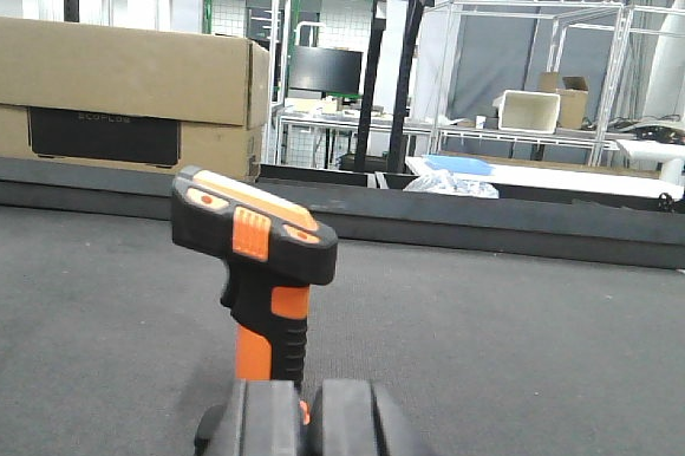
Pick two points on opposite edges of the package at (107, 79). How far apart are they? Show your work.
Actual span ≈ 21.4 cm
Edge pixels: (100, 165), (112, 27)
Span in the image = √((112 - 100)² + (165 - 27)²) = 139 px
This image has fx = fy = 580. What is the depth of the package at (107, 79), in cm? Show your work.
Distance = focal length · actual span / span in the image = 580 · 21.4 / 139 = 89.3 cm
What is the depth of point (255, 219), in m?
0.328
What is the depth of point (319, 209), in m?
0.923
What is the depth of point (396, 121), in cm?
186.0
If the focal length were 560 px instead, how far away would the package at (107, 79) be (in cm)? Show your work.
Distance = focal length · actual span / span in the image = 560 · 21.4 / 139 = 86.2 cm
